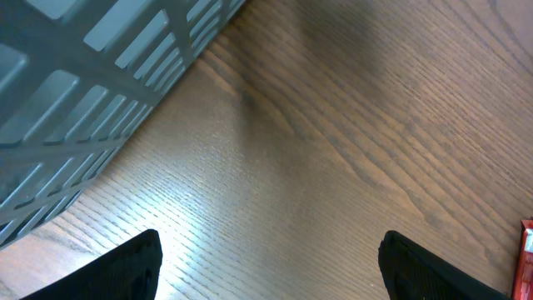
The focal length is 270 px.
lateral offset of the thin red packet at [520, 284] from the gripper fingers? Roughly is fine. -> 27 cm right.
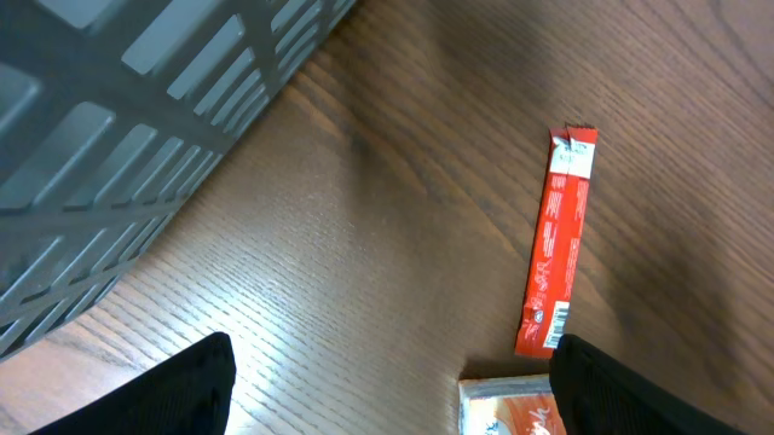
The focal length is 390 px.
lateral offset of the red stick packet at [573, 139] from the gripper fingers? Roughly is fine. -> 12 cm right.
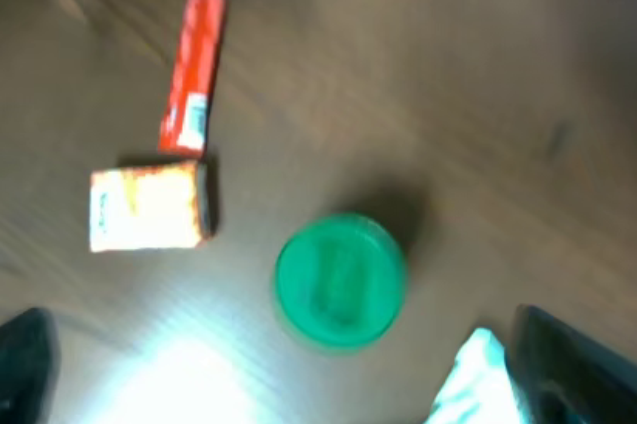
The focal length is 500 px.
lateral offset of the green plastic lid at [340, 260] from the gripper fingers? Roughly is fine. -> 3 cm right.
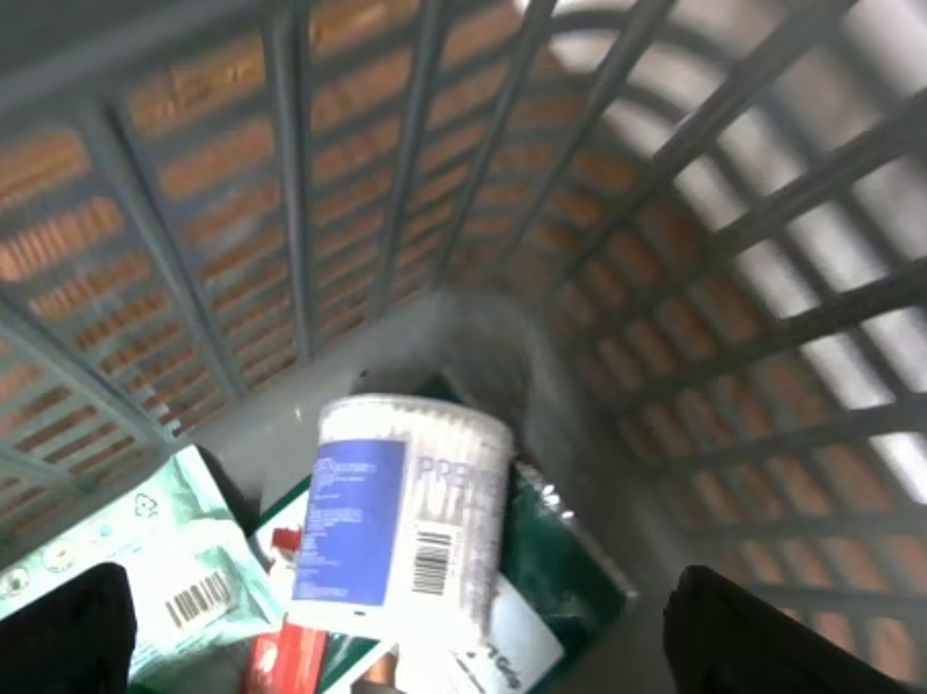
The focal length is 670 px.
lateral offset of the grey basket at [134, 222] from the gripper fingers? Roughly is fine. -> 5 cm left.
